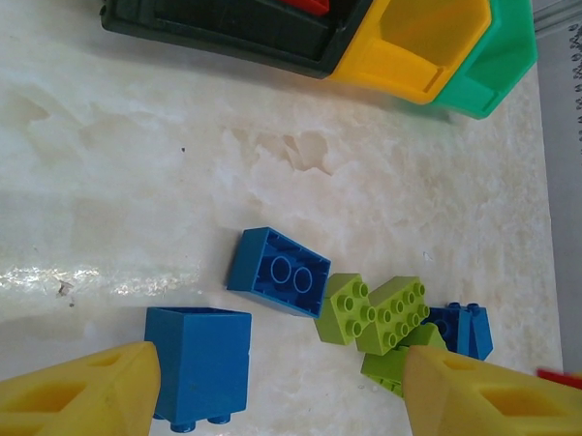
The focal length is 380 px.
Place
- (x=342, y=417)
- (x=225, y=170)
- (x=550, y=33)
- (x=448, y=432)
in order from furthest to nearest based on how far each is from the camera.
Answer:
1. (x=550, y=33)
2. (x=342, y=417)
3. (x=225, y=170)
4. (x=448, y=432)

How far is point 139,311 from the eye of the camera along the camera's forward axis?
155mm

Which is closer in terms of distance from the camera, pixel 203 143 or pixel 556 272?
pixel 203 143

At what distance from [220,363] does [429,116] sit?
0.311 m

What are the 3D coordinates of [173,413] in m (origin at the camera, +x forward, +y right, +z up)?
(0.130, -0.041, -0.069)

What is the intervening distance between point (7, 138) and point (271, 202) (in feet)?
0.406

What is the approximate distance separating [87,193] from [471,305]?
12.22 inches

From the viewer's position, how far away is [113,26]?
13.3 cm

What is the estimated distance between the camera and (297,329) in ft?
0.713

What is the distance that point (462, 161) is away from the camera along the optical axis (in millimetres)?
409

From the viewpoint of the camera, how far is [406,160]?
324 millimetres

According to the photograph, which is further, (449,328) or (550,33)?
(550,33)

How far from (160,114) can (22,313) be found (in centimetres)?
9.8

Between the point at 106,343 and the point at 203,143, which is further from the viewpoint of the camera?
the point at 203,143

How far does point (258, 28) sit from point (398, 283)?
0.637ft

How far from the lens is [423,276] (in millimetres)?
325

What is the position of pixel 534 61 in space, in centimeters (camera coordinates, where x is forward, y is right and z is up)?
(34.9, 21.9, 14.1)

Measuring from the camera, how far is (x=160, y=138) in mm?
170

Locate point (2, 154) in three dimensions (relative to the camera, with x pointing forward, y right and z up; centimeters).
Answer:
(12.8, -10.0, 2.2)

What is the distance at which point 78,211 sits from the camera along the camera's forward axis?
14.3 cm

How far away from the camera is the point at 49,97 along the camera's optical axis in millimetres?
140

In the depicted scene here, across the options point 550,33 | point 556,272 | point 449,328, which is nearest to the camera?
point 449,328

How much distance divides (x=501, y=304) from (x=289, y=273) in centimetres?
36.8
